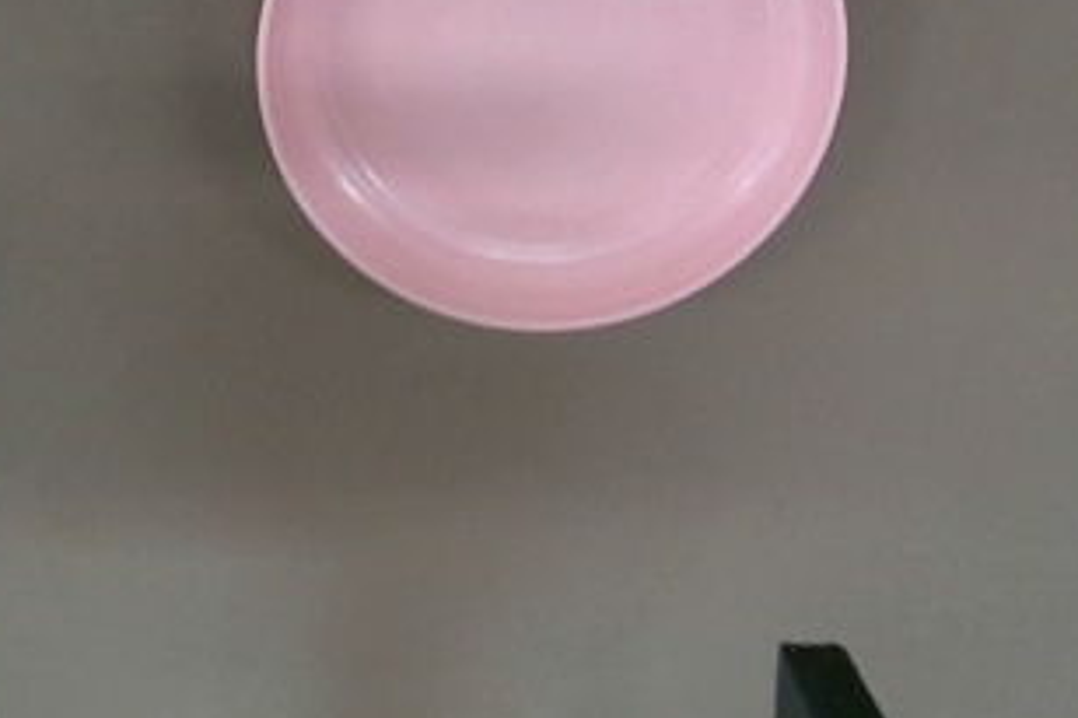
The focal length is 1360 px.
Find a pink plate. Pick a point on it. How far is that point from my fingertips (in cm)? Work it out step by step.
Where the fingertips would meet: at (380, 675), depth: about 16.4 cm
Pink plate: at (551, 22), depth: about 47.2 cm
Forward = object depth - fingertip depth = 47.2 - 16.4 = 30.8 cm
Right of the fingertips: about 4.0 cm
Down from the fingertips: about -11.1 cm
Distance = sqrt(forward^2 + right^2 + down^2) = sqrt(30.8^2 + 4.0^2 + (-11.1)^2) = 33.0 cm
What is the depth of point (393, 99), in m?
0.48
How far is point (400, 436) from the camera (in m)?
0.55
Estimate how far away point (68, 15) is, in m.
0.47
